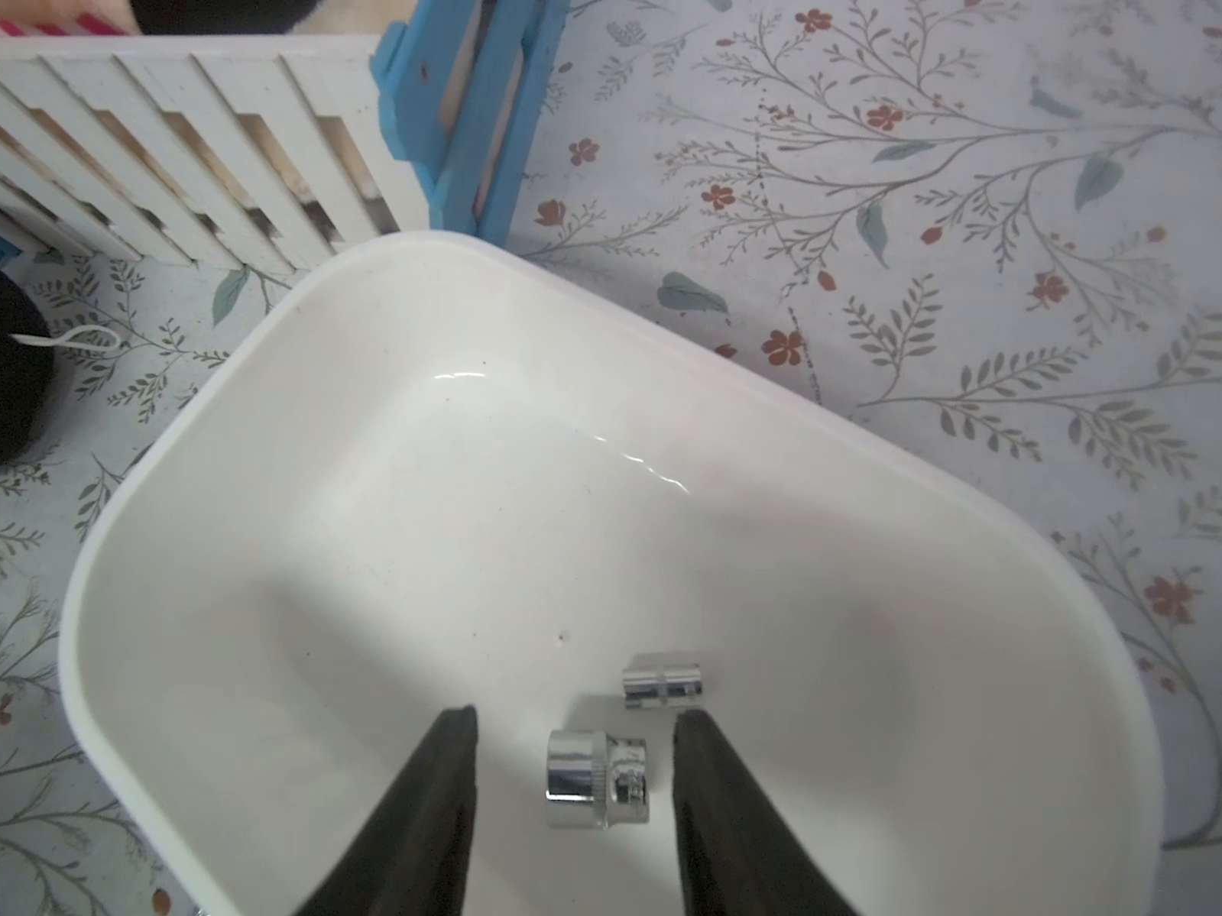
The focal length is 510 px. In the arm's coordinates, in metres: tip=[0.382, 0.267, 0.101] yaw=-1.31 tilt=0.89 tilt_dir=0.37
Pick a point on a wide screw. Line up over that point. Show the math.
Wide screw: at (598, 781)
Where the gripper would land: (607, 720)
Offset right in the picture ≈ -0.002 m
Offset up in the picture ≈ -0.016 m
Picture right, in the arm's axes = (cos(yaw), sin(yaw)) = (cos(-1.31), sin(-1.31)) = (0.258, -0.966)
Picture up, in the arm's axes = (-sin(yaw), cos(yaw)) = (0.966, 0.258)
Move = offset right × picture right + offset up × picture up = -0.002 × (0.258, -0.966) + (-0.016) × (0.966, 0.258) = (-0.016, -0.002) m
Goal = tip + move = (0.382, 0.267) + (-0.016, -0.002) = (0.366, 0.265) m
Length of the move = √((-0.016)² + (-0.002)²) = 0.016 m
Lined up before the move (within 0.02 m)? 0.016 < 0.02, so yes
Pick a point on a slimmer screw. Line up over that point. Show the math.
Slimmer screw: at (663, 681)
Where the gripper would land: (607, 720)
Offset right in the picture ≈ 0.019 m
Offset up in the picture ≈ 0.010 m
Picture right, in the arm's axes = (cos(yaw), sin(yaw)) = (cos(-1.31), sin(-1.31)) = (0.258, -0.966)
Picture up, in the arm's axes = (-sin(yaw), cos(yaw)) = (0.966, 0.258)
Move = offset right × picture right + offset up × picture up = 0.019 × (0.258, -0.966) + 0.010 × (0.966, 0.258) = (0.015, -0.016) m
Goal = tip + move = (0.382, 0.267) + (0.015, -0.016) = (0.397, 0.251) m
Length of the move = √(0.015² + (-0.016)²) = 0.022 m
Lined up before the move (within 0.02 m)? 0.022 ≥ 0.02, so no
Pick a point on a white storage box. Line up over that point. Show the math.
White storage box: at (82, 636)
Where the gripper would land: (607, 720)
Offset right in the picture ≈ -0.137 m
Offset up in the picture ≈ 0.020 m
Picture right, in the arm's axes = (cos(yaw), sin(yaw)) = (cos(-1.31), sin(-1.31)) = (0.258, -0.966)
Picture up, in the arm's axes = (-sin(yaw), cos(yaw)) = (0.966, 0.258)
Move = offset right × picture right + offset up × picture up = -0.137 × (0.258, -0.966) + 0.020 × (0.966, 0.258) = (-0.016, 0.138) m
Goal = tip + move = (0.382, 0.267) + (-0.016, 0.138) = (0.366, 0.405) m
Length of the move = √((-0.016)² + 0.138²) = 0.139 m
Lined up before the move (within 0.02 m)? 0.139 ≥ 0.02, so no
